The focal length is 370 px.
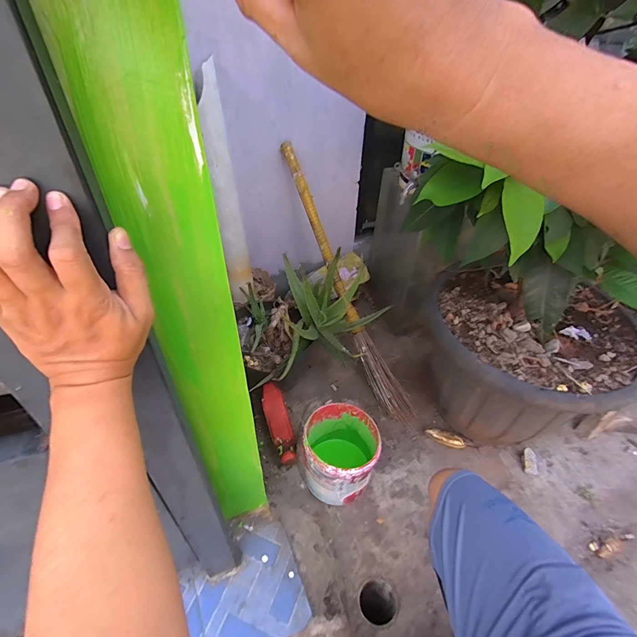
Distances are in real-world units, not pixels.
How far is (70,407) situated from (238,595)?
2.192 feet

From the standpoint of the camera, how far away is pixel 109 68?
0.918 feet

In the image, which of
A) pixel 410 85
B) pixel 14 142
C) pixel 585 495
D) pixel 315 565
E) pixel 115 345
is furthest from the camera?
pixel 585 495

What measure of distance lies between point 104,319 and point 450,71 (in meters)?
0.259

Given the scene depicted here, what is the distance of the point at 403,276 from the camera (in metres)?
1.223

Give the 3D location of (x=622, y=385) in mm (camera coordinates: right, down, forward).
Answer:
(614, 136, 738)

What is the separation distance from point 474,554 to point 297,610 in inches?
15.51

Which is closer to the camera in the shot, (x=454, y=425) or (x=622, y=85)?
(x=622, y=85)

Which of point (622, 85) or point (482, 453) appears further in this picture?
point (482, 453)

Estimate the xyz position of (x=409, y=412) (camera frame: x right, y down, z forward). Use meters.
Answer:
(0.270, 0.280, 1.085)

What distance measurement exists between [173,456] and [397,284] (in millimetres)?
979

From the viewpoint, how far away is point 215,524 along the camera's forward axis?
1.991 feet

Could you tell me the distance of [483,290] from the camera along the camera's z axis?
3.184ft

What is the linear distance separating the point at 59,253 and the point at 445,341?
2.492 ft

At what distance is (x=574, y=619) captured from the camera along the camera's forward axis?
1.509ft

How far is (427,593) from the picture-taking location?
80.8 cm

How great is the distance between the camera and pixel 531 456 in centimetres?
100.8

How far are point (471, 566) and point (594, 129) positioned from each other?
1.958 feet

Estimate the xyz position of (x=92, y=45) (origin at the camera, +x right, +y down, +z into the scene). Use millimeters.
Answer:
(-166, -201, 269)

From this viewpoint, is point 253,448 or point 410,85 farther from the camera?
point 253,448

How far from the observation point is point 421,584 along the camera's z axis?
0.820 meters

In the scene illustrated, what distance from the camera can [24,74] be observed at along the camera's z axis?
0.203 m

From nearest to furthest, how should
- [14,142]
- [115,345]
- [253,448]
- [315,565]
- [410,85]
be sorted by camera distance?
1. [410,85]
2. [14,142]
3. [115,345]
4. [253,448]
5. [315,565]
